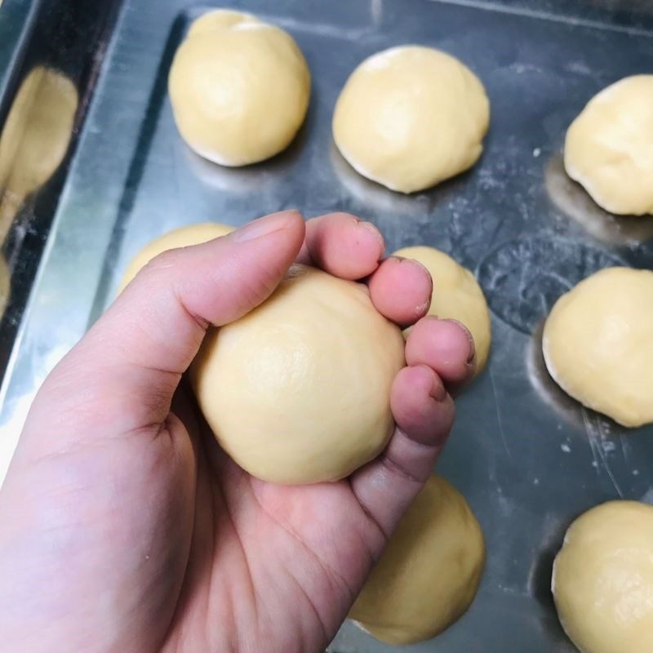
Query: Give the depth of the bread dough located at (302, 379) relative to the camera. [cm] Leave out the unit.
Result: 29.5
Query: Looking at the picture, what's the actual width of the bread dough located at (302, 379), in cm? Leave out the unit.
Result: 6.0
